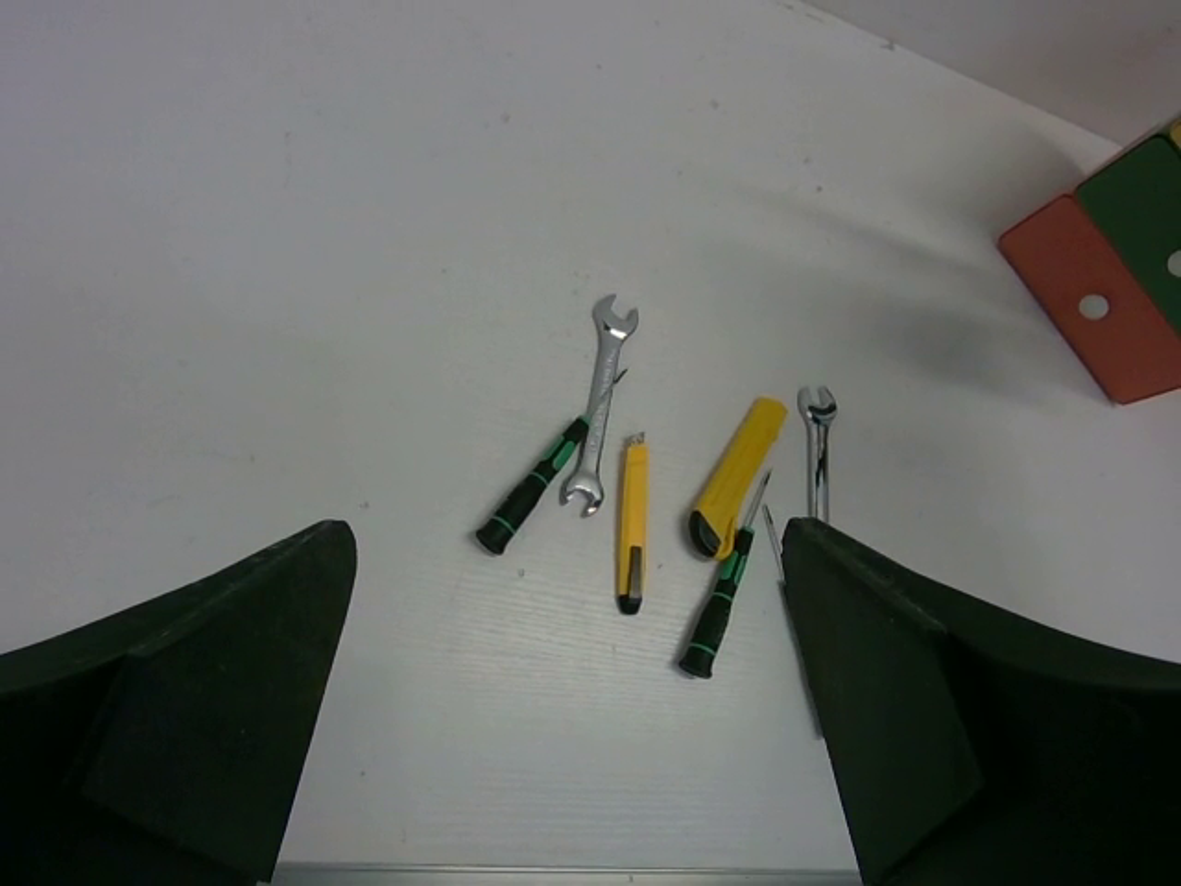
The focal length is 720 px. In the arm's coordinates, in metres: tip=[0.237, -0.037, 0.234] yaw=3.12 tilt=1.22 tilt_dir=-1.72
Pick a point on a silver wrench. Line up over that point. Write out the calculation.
Silver wrench: pixel (613, 327)
Where the gripper would land: (423, 621)
Gap right in the picture ≈ 0.105 m
Gap up in the picture ≈ 0.185 m
Picture right, in the arm's axes = (cos(yaw), sin(yaw)) = (cos(3.12), sin(3.12)) = (-1.000, 0.022)
Picture up, in the arm's axes = (-sin(yaw), cos(yaw)) = (-0.022, -1.000)
Move = gap right · picture right + gap up · picture up = 0.105 · (-1.000, 0.022) + 0.185 · (-0.022, -1.000) = (-0.109, -0.183) m
Target = tip + move = (0.237, -0.037) + (-0.109, -0.183) = (0.128, -0.220) m
Distance to move = √((-0.109)² + (-0.183)²) = 0.213 m
Lined up already (within 0.02 m)? 0.213 ≥ 0.02, so no
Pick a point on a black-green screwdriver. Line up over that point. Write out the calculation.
Black-green screwdriver: pixel (698, 656)
Where the gripper would land: (423, 621)
Gap right in the picture ≈ 0.151 m
Gap up in the picture ≈ -0.016 m
Picture right, in the arm's axes = (cos(yaw), sin(yaw)) = (cos(3.12), sin(3.12)) = (-1.000, 0.022)
Picture up, in the arm's axes = (-sin(yaw), cos(yaw)) = (-0.022, -1.000)
Move = gap right · picture right + gap up · picture up = 0.151 · (-1.000, 0.022) + (-0.016) · (-0.022, -1.000) = (-0.151, 0.019) m
Target = tip + move = (0.237, -0.037) + (-0.151, 0.019) = (0.086, -0.018) m
Distance to move = √((-0.151)² + 0.019²) = 0.152 m
Lined up already (within 0.02 m)? 0.152 ≥ 0.02, so no
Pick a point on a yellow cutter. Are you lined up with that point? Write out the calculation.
Yellow cutter: pixel (715, 515)
Where the gripper would land: (423, 621)
Gap right in the picture ≈ 0.167 m
Gap up in the picture ≈ 0.066 m
Picture right, in the arm's axes = (cos(yaw), sin(yaw)) = (cos(3.12), sin(3.12)) = (-1.000, 0.022)
Picture up, in the arm's axes = (-sin(yaw), cos(yaw)) = (-0.022, -1.000)
Move = gap right · picture right + gap up · picture up = 0.167 · (-1.000, 0.022) + 0.066 · (-0.022, -1.000) = (-0.168, -0.062) m
Target = tip + move = (0.237, -0.037) + (-0.168, -0.062) = (0.069, -0.099) m
Distance to move = √((-0.168)² + (-0.062)²) = 0.179 m
Lined up (within 0.02 m)? 0.179 ≥ 0.02, so no
